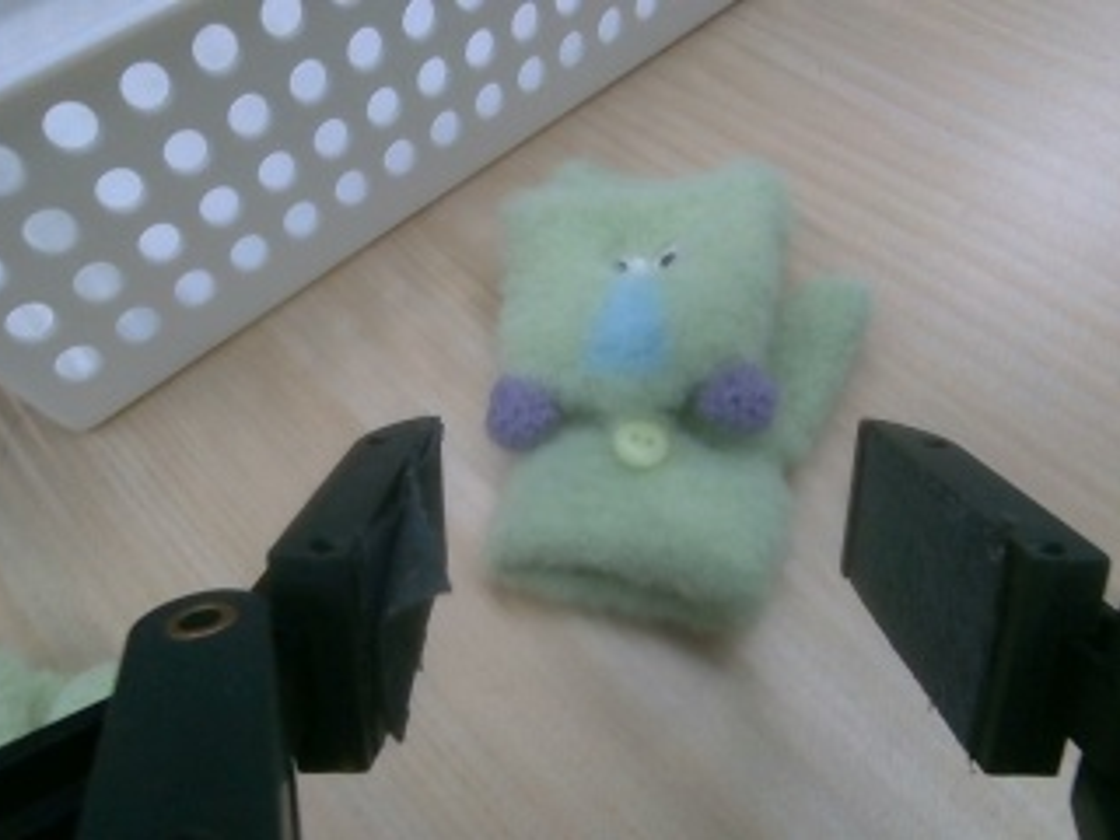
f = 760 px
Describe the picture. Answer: A fuzzy green mitten with a blue patch, a button and two purple knobs lies on a light wood surface between two black gripper jaws, near a pale basket with round holes.
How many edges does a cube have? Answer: 12 edges
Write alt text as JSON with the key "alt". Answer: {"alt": "Green fuzzy mitten on a wooden surface between black gripper jaws, beside a perforated basket"}
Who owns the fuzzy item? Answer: I can't tell from the photo who owns it.
What's the camera depth reading for the object at x=659, y=411? A rough figure will do. Answer: Approximately 6 in
